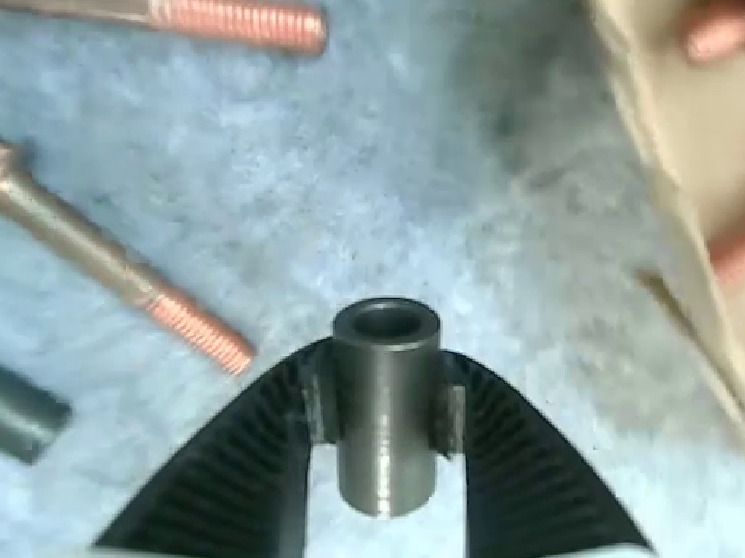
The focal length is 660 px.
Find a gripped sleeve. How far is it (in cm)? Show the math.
Position in the image: (387, 400)
Opposite edges: (347, 307), (421, 504)
Span in the image = √((421 − 347)² + (504 − 307)²) = 210 px
True span ≈ 3.8 cm
Depth = focal length × true span ÷ span in the image = 660 × 3.8 ÷ 210 = 11.9 cm
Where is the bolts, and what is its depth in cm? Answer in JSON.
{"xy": [720, 31], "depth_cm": 11.1}
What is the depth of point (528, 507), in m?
0.087
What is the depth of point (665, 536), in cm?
18.4
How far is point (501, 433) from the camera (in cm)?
10.2
